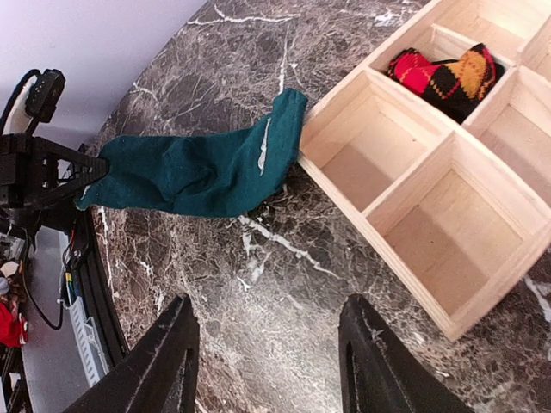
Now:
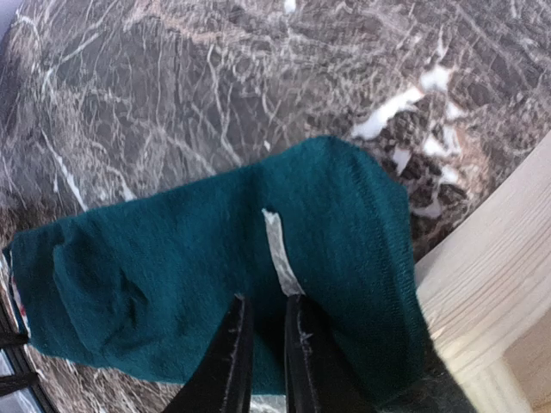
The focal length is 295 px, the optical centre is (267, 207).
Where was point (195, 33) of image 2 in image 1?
[246, 105]
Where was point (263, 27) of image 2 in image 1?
[270, 102]
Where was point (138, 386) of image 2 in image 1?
[194, 261]
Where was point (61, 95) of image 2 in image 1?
[178, 131]
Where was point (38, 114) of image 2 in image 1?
hidden
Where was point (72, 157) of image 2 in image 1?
hidden
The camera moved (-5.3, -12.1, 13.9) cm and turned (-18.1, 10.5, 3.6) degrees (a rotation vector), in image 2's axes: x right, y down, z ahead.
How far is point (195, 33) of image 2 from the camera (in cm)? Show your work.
In image 1: (246, 105)
Lens distortion: too large to triangulate
Estimated depth ≈ 10.8 cm
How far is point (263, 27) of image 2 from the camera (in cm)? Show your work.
In image 1: (270, 102)
Lens distortion: too large to triangulate
Estimated depth ≈ 9.7 cm
